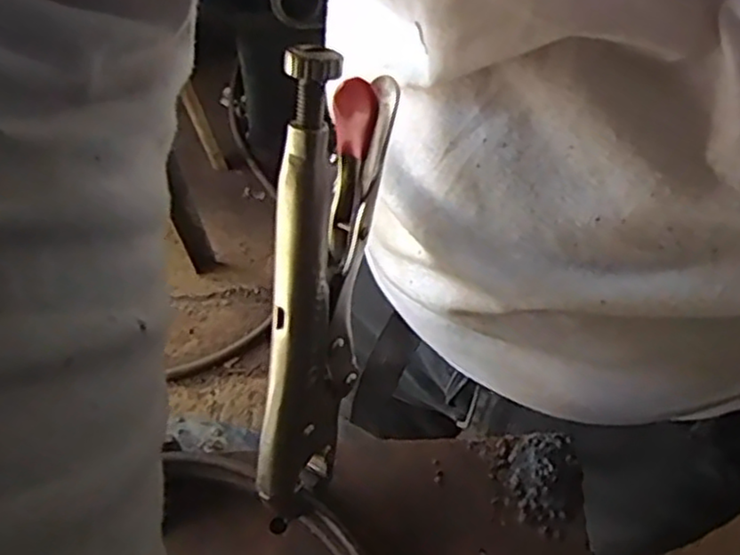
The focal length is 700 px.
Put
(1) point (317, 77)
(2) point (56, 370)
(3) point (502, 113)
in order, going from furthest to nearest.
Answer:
(3) point (502, 113) → (1) point (317, 77) → (2) point (56, 370)

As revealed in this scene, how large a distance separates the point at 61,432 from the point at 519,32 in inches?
5.49

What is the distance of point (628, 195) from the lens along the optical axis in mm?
204

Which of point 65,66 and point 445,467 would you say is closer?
point 65,66

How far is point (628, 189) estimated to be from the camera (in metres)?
0.203

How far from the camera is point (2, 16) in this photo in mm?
122

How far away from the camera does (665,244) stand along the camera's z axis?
0.697ft

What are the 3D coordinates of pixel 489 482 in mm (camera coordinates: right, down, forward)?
(53, 91, 310)

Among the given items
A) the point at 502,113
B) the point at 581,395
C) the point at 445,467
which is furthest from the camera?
the point at 445,467

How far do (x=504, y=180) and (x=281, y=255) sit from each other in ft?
0.250

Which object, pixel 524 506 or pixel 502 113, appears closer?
pixel 502 113

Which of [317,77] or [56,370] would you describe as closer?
[56,370]

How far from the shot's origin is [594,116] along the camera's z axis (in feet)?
0.651

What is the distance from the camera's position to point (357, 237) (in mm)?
240

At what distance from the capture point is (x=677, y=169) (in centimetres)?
19.6

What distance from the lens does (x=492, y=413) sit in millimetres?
433

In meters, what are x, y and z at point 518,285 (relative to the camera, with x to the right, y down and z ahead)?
(0.049, 0.003, 0.231)

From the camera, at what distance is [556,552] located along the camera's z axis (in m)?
0.292

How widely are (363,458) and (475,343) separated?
0.254 feet

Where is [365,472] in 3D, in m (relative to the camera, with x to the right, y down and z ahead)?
(-0.002, 0.088, 0.315)

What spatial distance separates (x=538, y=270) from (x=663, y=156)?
0.180 ft
